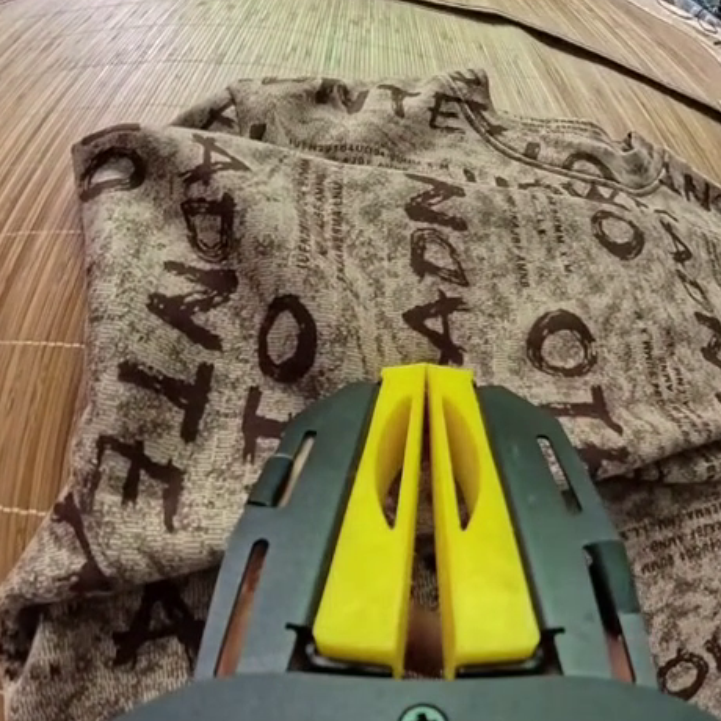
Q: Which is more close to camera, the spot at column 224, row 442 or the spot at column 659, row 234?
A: The spot at column 224, row 442
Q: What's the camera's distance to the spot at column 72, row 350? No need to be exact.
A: About 8 in
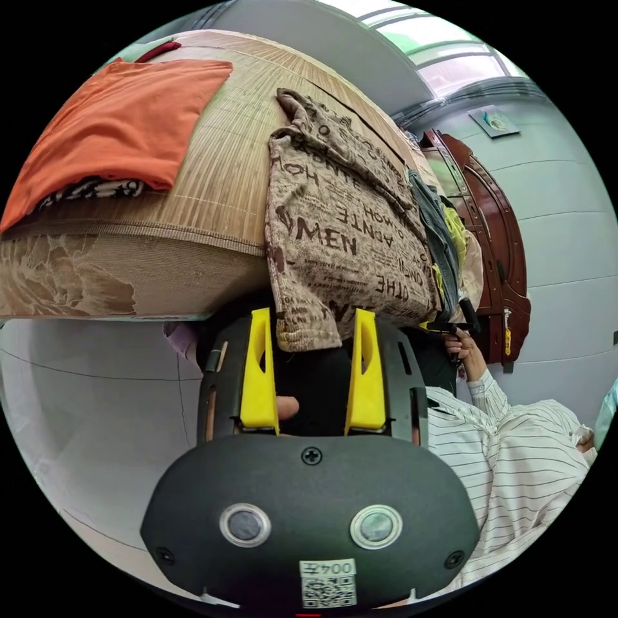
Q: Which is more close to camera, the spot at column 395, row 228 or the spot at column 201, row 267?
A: The spot at column 201, row 267
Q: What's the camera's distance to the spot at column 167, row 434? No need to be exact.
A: About 22 in
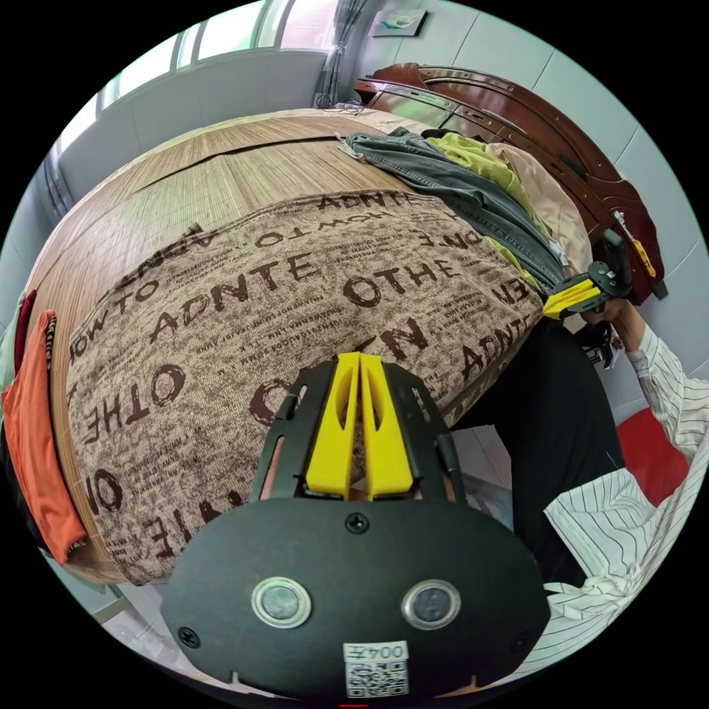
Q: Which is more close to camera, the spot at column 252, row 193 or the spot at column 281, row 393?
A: The spot at column 281, row 393
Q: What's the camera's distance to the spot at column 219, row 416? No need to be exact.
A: About 6 in
